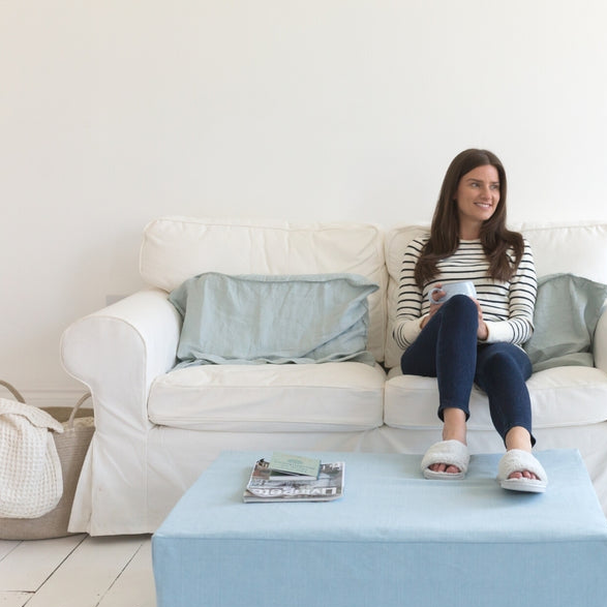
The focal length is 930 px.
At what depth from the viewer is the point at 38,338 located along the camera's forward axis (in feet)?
11.5

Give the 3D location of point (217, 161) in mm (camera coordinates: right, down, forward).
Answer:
(-312, -515, 3377)

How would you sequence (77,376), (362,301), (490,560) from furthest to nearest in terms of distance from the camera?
(362,301), (77,376), (490,560)

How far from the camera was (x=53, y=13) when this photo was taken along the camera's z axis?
3.36 meters

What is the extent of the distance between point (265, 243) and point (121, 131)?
729 mm

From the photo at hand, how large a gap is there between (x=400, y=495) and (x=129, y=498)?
920mm

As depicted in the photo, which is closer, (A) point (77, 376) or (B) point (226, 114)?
(A) point (77, 376)

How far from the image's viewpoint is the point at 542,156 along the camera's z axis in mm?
3283

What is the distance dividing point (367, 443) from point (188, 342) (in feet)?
2.22

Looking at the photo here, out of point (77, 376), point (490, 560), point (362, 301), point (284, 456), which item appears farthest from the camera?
point (362, 301)

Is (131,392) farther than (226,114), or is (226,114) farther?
(226,114)

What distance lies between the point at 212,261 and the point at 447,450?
1258 millimetres

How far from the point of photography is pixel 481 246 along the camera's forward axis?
9.48 ft

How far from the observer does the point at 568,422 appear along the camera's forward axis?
2.47m

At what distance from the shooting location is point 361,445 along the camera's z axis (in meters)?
2.55

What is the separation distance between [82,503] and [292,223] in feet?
3.90

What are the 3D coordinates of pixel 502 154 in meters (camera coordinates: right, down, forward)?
(0.70, -0.53, 3.29)

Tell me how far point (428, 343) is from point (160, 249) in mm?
1036

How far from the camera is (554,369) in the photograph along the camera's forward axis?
2.60 meters

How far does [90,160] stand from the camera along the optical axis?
11.2 feet

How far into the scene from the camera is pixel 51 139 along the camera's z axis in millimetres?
3418

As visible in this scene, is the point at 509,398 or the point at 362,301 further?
the point at 362,301

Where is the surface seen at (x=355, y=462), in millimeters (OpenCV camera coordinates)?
(122, 377, 2192)
